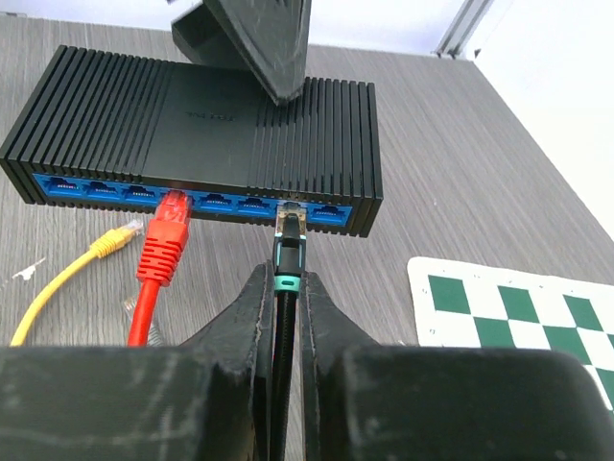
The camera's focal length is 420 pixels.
The overall length of the black network switch near column 137, row 127 works out to 13.5 cm.
The distance from the camera to the black network switch near column 137, row 127 is 15.7 cm.
